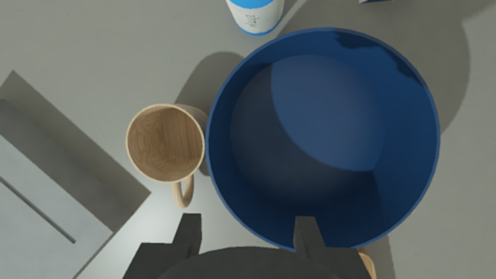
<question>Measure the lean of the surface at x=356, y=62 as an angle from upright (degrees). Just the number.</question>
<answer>8</answer>
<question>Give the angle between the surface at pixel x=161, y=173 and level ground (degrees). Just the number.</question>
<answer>88</answer>
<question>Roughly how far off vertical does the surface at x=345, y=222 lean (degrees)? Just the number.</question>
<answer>4</answer>
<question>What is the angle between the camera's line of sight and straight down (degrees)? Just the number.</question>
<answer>11</answer>
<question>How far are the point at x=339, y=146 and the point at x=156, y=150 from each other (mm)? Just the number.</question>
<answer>203</answer>
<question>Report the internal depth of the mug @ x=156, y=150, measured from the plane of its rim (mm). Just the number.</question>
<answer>68</answer>
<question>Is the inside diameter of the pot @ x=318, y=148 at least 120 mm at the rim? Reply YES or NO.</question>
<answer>YES</answer>
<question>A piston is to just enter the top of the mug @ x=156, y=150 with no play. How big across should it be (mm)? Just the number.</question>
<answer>71</answer>
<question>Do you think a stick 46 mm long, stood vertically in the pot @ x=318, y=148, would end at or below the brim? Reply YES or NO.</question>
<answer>YES</answer>
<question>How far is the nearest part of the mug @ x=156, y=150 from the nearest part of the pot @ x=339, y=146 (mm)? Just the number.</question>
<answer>4</answer>
